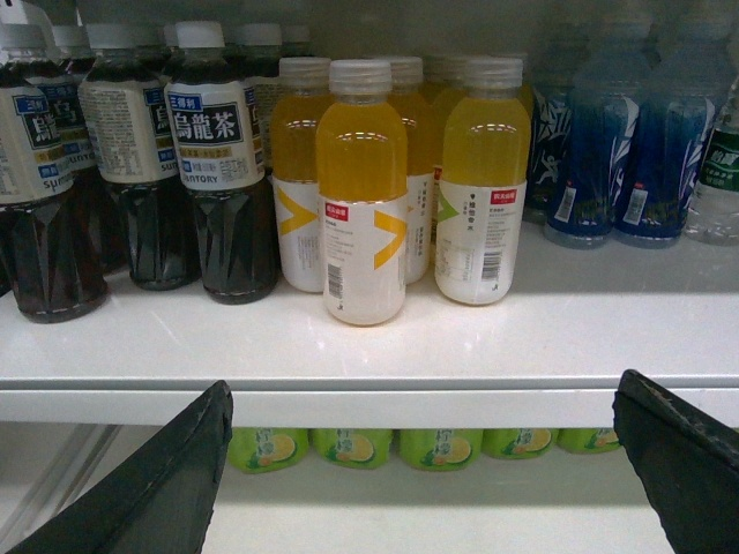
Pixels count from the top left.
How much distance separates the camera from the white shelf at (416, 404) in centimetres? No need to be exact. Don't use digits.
thirty-one centimetres
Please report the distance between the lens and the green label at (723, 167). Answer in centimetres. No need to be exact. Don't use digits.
forty-six centimetres
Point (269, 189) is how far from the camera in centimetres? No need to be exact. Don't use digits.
thirty-seven centimetres
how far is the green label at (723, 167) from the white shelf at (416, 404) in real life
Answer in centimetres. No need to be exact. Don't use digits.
forty-one centimetres
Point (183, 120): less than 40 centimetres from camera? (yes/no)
yes
